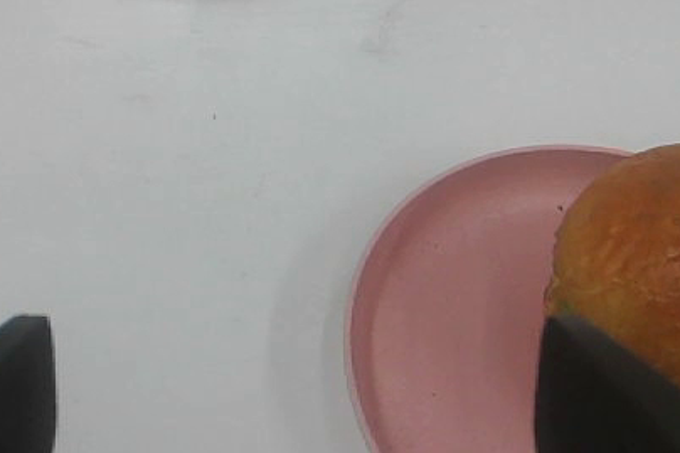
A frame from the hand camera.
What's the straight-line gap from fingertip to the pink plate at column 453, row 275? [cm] 28 cm.
